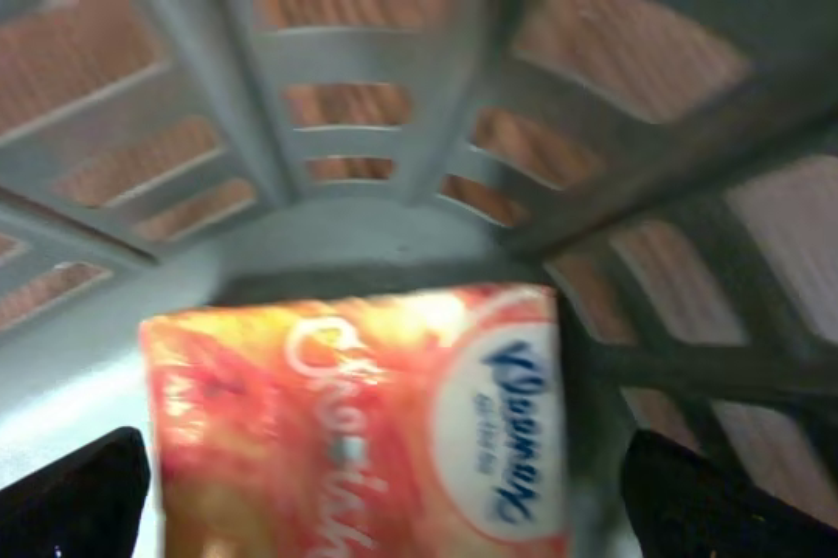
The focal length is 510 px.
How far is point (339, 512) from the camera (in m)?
0.087
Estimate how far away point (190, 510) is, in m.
0.086
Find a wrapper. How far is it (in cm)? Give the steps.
Location: (357, 413)
Opposite edges: (158, 447), (562, 418)
Apparent size = sqrt((562 - 158)^2 + (447 - 418)^2) = 405 px
Actual size: about 7.0 cm
Depth = focal length * actual size / apparent size = 510 * 7.0 / 405 = 8.8 cm
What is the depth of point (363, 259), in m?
0.115
